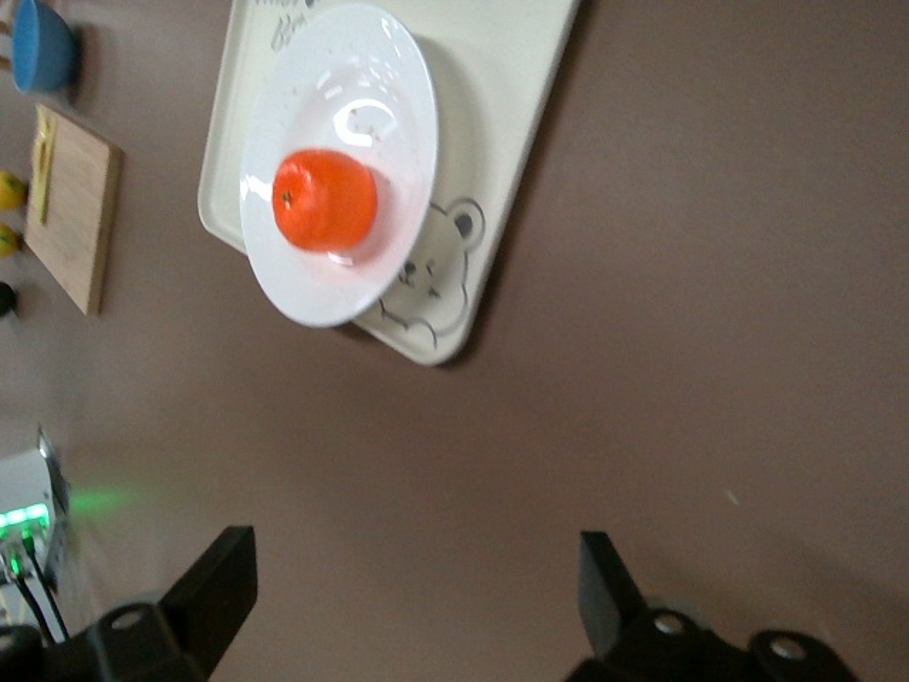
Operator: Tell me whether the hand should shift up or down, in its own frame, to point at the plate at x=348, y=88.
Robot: Up
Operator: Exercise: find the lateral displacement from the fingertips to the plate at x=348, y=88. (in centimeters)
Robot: Left 6.9 cm
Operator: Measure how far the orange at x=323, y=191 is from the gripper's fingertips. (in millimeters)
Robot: 276 mm
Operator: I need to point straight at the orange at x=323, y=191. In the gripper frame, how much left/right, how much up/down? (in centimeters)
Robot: Left 7.8 cm, then up 13.8 cm
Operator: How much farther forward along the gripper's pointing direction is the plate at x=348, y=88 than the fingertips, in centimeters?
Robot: 27.8 cm
